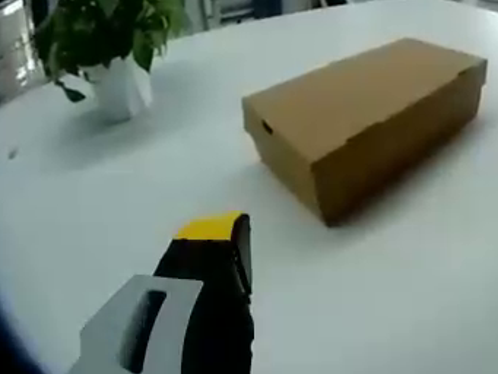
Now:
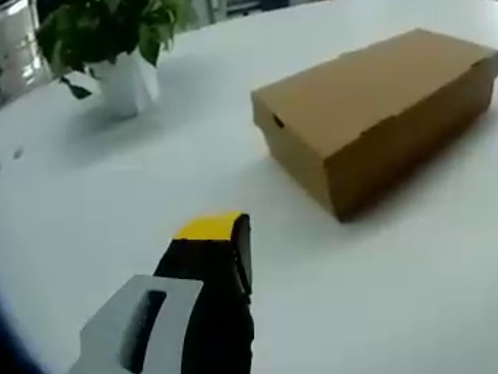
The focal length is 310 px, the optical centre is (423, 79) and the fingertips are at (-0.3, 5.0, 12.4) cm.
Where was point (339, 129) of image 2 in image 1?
[326, 135]
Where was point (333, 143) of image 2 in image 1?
[320, 149]
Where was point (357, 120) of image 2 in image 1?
[344, 127]
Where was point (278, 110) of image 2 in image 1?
[267, 116]
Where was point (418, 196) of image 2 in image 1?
[405, 202]
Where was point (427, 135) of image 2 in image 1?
[413, 142]
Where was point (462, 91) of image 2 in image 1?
[450, 99]
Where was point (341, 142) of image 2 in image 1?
[327, 148]
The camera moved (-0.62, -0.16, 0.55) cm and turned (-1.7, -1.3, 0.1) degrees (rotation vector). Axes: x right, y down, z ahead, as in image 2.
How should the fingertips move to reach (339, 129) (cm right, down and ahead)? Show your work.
Match in image 1: (326, 135)
Lens distortion: small
Corrected for the turn = (326, 135) rotated by (1.7, 1.3, -0.1) degrees = (334, 125)
Shift in x = 334 - 339 = -5 px, too small to triangulate
Estimated depth ≈ 26.2 cm
Right of the camera ≈ -7.4 cm
Down from the camera ≈ 4.4 cm
Offset = (right, down, depth) - fingertips = (-7.4, 4.4, 26.2) - (-0.3, 5.0, 12.4) = (-7.1, -0.6, 13.8) cm
Between the fingers? no
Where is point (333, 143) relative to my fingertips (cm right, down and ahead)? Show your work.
Match in image 1: (320, 149)
Lens distortion: small
Corrected for the turn = (320, 149) rotated by (1.7, 1.3, -0.1) degrees = (328, 139)
Shift in x = 328 - 333 = -5 px, too small to triangulate
Estimated depth ≈ 24.4 cm
Right of the camera ≈ -7.4 cm
Down from the camera ≈ 5.3 cm
Offset = (right, down, depth) - fingertips = (-7.4, 5.3, 24.4) - (-0.3, 5.0, 12.4) = (-7.1, 0.3, 12.0) cm
Between the fingers? no
